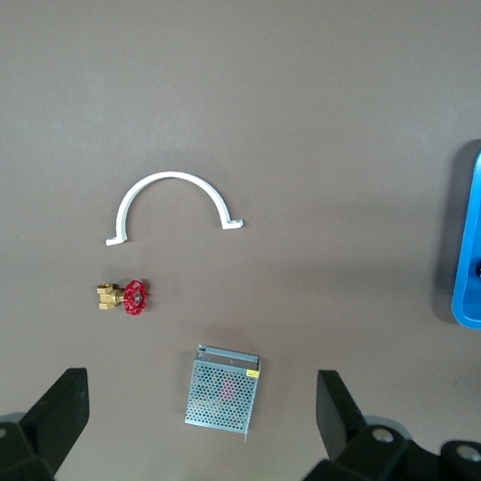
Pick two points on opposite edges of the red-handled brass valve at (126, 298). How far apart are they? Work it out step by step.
True size: about 7.4 cm
Edge pixels: (99, 302), (148, 295)
Size in pixels = sqrt((148 - 99)^2 + (302 - 295)^2) = 49 px
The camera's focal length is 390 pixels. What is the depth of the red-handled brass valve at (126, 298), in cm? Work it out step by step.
Depth = focal length * true size / size in pixels = 390 * 7.4 / 49 = 58.9 cm
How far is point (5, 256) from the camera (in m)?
0.61
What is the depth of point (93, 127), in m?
0.56
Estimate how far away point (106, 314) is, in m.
0.61
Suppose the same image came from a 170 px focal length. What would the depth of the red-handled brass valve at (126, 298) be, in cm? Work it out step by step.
Depth = focal length * true size / size in pixels = 170 * 7.4 / 49 = 25.7 cm
